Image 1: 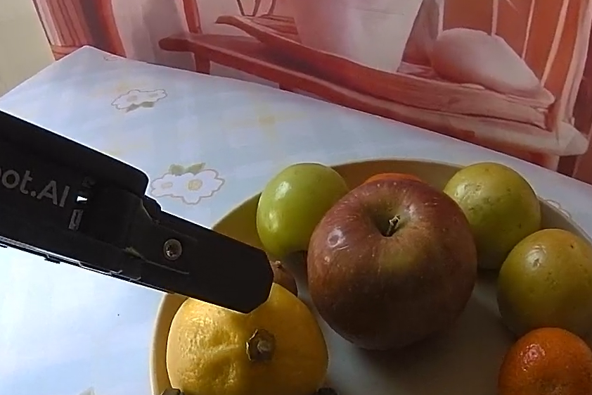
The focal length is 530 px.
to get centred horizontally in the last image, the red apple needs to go left.
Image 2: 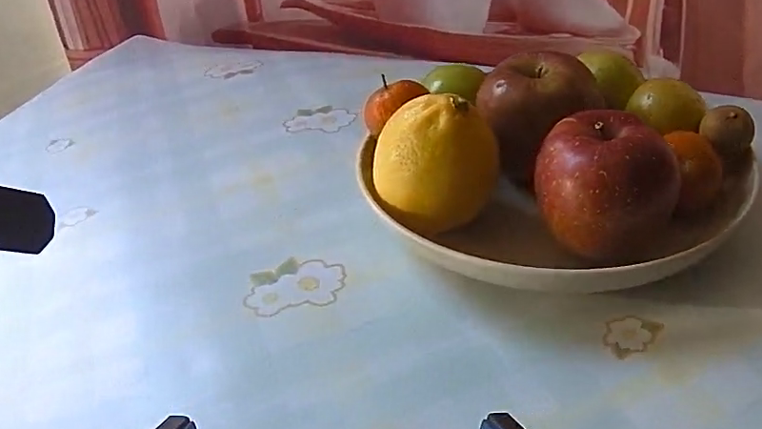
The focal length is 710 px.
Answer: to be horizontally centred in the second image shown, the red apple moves left.
